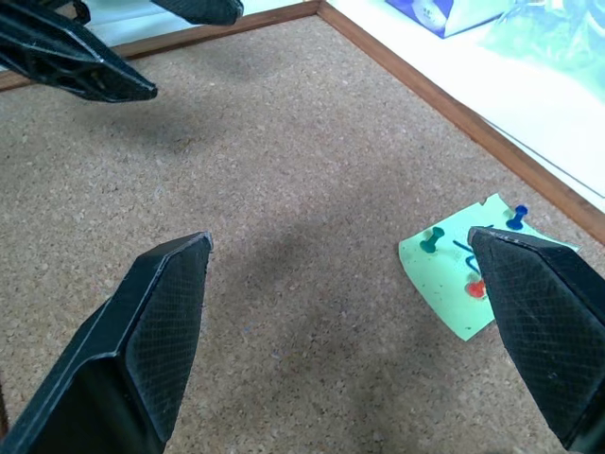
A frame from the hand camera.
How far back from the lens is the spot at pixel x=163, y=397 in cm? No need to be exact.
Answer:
The depth is 7 cm.
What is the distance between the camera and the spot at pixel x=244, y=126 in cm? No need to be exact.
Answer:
Looks like 22 cm.
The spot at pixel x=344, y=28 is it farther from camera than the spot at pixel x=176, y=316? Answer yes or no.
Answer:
yes
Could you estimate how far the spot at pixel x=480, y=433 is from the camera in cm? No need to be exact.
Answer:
Roughly 14 cm from the viewpoint.
